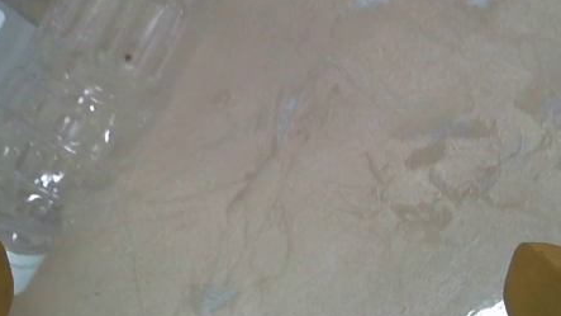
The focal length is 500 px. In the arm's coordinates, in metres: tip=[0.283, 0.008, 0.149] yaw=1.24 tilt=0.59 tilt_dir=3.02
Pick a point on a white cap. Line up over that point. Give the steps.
White cap: at (24, 265)
Spot straight below the gripper: (302, 190)
Error right in the picture ≈ -0.113 m
Error up in the picture ≈ -0.028 m
Picture right, in the arm's axes = (cos(yaw), sin(yaw)) = (cos(1.24), sin(1.24)) = (0.325, 0.946)
Picture up, in the arm's axes = (-sin(yaw), cos(yaw)) = (-0.946, 0.325)
Move = error right * picture right + error up * picture up = -0.113 * (0.325, 0.946) + (-0.028) * (-0.946, 0.325) = (-0.010, -0.116) m
Target = tip + move = (0.283, 0.008) + (-0.010, -0.116) = (0.273, -0.108) m
Distance to move = sqrt((-0.010)^2 + (-0.116)^2) = 0.116 m
Lined up to begin with (within 0.02 m)? 0.116 >= 0.02, so no
